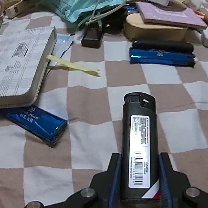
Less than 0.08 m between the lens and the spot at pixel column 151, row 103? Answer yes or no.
no
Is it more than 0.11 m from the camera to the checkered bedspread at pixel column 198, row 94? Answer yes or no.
yes
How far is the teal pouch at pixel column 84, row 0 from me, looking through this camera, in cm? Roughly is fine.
22 cm
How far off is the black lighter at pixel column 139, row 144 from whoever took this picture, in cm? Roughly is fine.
11 cm
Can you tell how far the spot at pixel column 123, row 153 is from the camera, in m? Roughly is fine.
0.11 m
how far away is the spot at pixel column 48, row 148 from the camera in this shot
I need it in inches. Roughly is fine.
5 in
